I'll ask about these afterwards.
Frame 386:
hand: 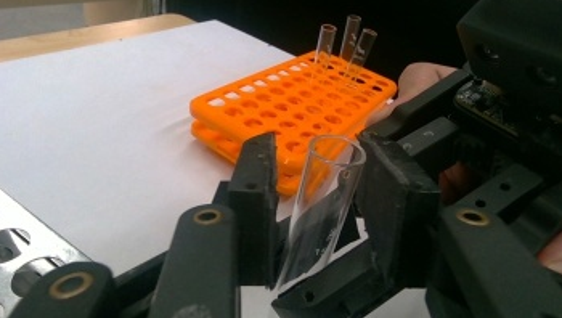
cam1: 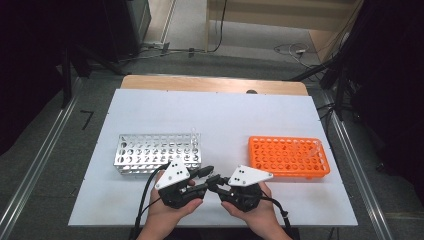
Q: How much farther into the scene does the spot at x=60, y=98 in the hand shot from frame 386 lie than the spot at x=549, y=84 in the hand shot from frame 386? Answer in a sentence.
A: The depth of the spot at x=60, y=98 in the hand shot from frame 386 exceeds that of the spot at x=549, y=84 in the hand shot from frame 386 by 0.257 metres.
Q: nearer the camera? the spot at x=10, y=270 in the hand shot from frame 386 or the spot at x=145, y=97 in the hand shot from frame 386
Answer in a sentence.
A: In the comparison between the spot at x=10, y=270 in the hand shot from frame 386 and the spot at x=145, y=97 in the hand shot from frame 386, the closer to the camera is the spot at x=10, y=270 in the hand shot from frame 386.
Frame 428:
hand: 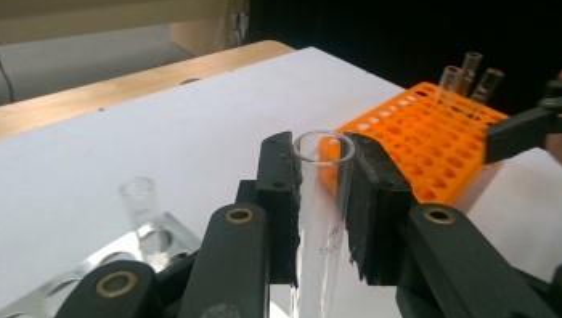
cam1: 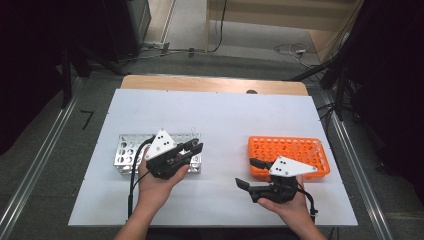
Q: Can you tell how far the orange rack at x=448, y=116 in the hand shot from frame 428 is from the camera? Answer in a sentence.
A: The camera is separated from the orange rack at x=448, y=116 in the hand shot from frame 428 by 0.398 metres.
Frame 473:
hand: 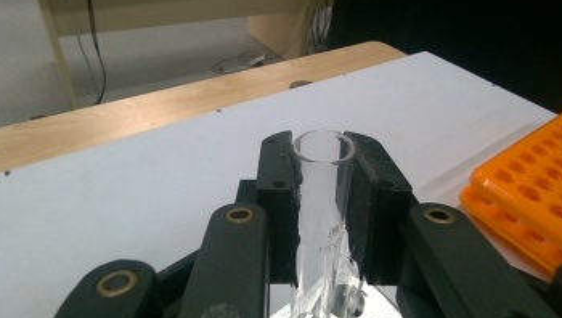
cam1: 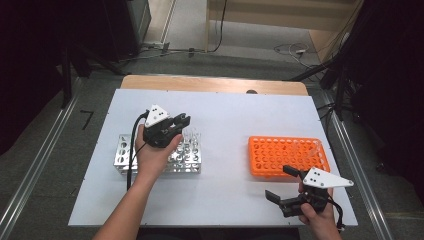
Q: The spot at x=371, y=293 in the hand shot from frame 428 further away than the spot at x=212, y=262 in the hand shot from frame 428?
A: yes
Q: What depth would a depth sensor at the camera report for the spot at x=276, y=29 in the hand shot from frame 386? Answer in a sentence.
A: Judging by eye, the spot at x=276, y=29 in the hand shot from frame 386 is 1.285 metres from the camera.
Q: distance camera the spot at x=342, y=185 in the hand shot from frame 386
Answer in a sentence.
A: The spot at x=342, y=185 in the hand shot from frame 386 lies at roughly 0.088 metres from the camera.
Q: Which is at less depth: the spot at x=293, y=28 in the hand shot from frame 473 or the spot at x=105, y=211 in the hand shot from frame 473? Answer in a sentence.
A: In the comparison between the spot at x=293, y=28 in the hand shot from frame 473 and the spot at x=105, y=211 in the hand shot from frame 473, the closer to the camera is the spot at x=105, y=211 in the hand shot from frame 473.
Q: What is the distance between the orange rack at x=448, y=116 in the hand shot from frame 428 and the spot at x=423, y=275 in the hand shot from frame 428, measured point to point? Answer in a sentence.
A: The 3D distance between the orange rack at x=448, y=116 in the hand shot from frame 428 and the spot at x=423, y=275 in the hand shot from frame 428 comes to 0.372 metres.
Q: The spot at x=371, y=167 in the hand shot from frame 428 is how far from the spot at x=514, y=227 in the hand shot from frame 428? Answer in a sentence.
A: The distance of the spot at x=514, y=227 in the hand shot from frame 428 from the spot at x=371, y=167 in the hand shot from frame 428 is about 0.333 metres.
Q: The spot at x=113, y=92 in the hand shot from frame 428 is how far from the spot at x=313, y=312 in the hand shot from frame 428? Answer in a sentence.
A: The spot at x=113, y=92 in the hand shot from frame 428 lies at a distance from the spot at x=313, y=312 in the hand shot from frame 428 of about 0.468 metres.
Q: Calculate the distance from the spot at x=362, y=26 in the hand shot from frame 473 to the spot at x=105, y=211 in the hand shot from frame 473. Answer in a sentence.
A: The real-world distance between the spot at x=362, y=26 in the hand shot from frame 473 and the spot at x=105, y=211 in the hand shot from frame 473 is approximately 1.336 metres.
